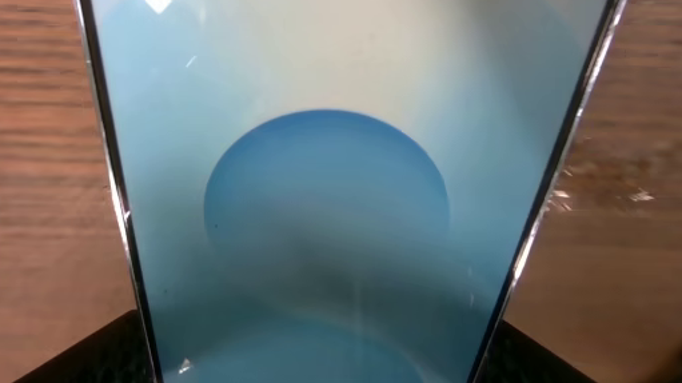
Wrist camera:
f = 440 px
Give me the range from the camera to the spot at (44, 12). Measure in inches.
2.6 in
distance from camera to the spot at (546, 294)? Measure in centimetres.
11.2 cm
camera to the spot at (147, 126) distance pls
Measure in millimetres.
64 mm
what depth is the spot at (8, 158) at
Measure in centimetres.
8.1 cm
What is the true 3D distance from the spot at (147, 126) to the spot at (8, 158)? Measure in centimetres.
4.1 cm
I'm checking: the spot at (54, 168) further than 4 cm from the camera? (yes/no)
yes
